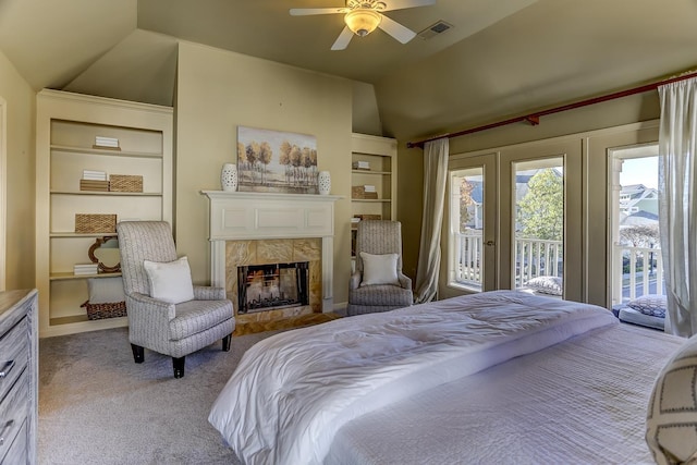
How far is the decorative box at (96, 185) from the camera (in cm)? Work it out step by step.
Endpoints: (79, 185), (109, 186)
Real size ≈ 31.2 cm
Size in pixels = √((109 - 79)² + (186 - 185)²) = 30 px
Focal length ≈ 370 px
Distance from the camera = focal length · real size / size in pixels = 370 · 31.2 / 30 = 384.8 cm
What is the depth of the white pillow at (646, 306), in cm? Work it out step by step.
Endpoints: (627, 303), (666, 308)
Real size ≈ 33.7 cm
Size in pixels = √((666 - 627)² + (308 - 303)²) = 39 px
Distance from the camera = focal length · real size / size in pixels = 370 · 33.7 / 39 = 319.7 cm
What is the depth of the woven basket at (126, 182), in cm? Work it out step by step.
Endpoints: (109, 182), (143, 183)
Real size ≈ 37.2 cm
Size in pixels = √((143 - 109)² + (183 - 182)²) = 34 px
Distance from the camera = focal length · real size / size in pixels = 370 · 37.2 / 34 = 404.8 cm
